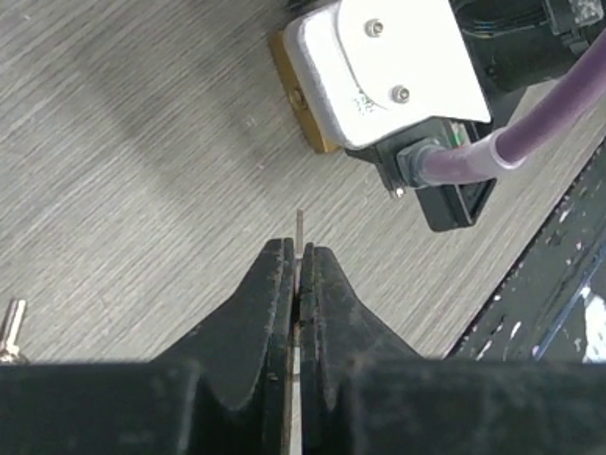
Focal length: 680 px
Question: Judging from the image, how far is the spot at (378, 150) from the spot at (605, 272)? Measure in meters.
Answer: 0.384 meters.

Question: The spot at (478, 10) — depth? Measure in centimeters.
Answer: 24.0 centimeters.

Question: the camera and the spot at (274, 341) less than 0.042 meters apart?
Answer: No.

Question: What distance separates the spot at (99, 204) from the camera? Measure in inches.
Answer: 11.7 inches.

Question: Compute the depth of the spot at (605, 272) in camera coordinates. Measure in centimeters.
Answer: 51.5 centimeters.

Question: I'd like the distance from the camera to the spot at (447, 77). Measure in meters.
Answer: 0.189 meters.

